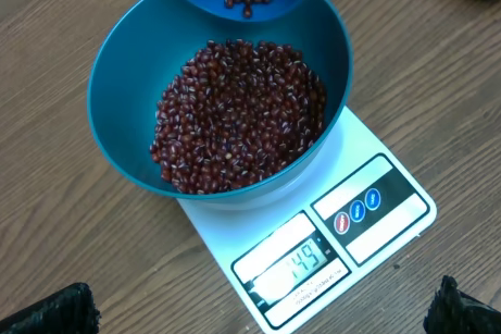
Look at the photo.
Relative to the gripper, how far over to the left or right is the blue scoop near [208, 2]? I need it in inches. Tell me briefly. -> Should be 1.7 inches to the left.
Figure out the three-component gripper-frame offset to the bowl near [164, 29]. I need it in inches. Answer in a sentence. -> The fingertips need to go 3.1 inches to the left, 2.2 inches up and 8.4 inches forward.
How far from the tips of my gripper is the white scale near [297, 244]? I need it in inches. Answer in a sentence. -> That's about 6.4 inches.
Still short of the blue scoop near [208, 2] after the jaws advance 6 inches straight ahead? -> Yes.
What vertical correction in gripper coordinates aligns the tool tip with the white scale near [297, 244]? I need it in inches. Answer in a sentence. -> The up/down offset of the white scale near [297, 244] from the tool axis, in the gripper frame, is 3.2 inches down.
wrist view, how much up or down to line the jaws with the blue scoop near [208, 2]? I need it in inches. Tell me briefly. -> 3.0 inches up in the tool frame.
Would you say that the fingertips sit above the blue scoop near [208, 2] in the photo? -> No.
